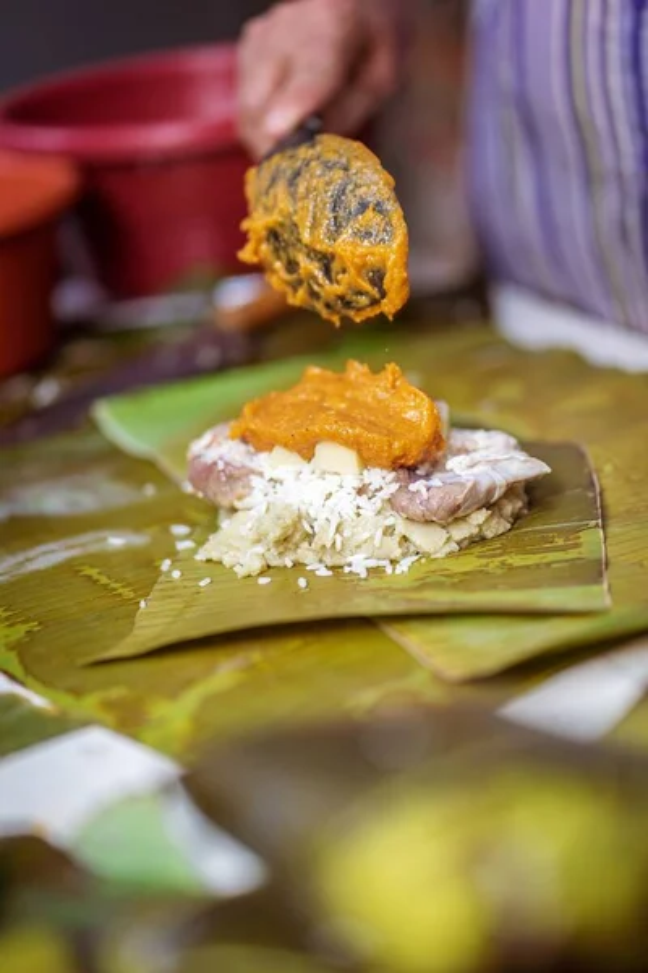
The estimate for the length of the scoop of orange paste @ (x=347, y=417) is 8 cm.
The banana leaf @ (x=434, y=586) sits 74 cm from the camera.
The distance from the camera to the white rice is 77 cm.
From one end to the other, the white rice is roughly 13 cm.
